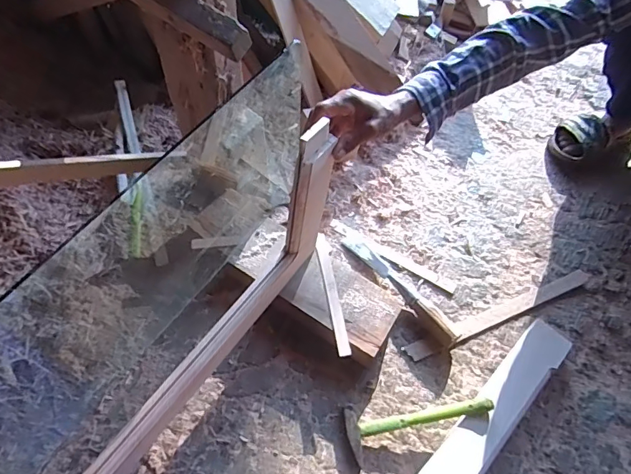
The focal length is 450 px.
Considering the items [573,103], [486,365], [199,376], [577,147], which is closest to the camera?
[199,376]

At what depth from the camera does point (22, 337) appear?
2.332 feet

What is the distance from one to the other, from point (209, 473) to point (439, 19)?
121.7cm

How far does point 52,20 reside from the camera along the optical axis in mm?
889

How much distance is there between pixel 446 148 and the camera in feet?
3.492

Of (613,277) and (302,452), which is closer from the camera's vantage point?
(302,452)

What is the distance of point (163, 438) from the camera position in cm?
70.0

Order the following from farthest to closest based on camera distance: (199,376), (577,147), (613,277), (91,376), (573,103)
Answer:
(573,103), (577,147), (613,277), (91,376), (199,376)

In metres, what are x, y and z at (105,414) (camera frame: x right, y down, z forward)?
(-0.325, 0.274, 0.701)

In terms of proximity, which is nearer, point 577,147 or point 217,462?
point 217,462

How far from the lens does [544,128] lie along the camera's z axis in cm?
113.2

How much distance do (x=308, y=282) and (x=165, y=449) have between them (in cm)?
34.3

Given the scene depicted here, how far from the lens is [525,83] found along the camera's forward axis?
1.214 meters

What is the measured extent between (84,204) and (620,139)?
119.6 cm

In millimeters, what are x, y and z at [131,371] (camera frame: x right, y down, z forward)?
(-296, 216, 730)

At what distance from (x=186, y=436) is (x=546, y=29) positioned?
32.71 inches

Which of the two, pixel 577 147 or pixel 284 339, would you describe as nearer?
pixel 284 339

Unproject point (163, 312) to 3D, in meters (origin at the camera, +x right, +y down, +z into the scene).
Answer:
(-0.262, 0.131, 0.783)

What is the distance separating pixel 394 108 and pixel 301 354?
43.4cm

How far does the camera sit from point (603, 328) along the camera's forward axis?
0.865 m

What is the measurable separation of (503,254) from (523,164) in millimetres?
263

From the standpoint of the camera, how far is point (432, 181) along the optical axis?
101.4cm

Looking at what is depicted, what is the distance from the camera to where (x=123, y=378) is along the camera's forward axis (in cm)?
72.3
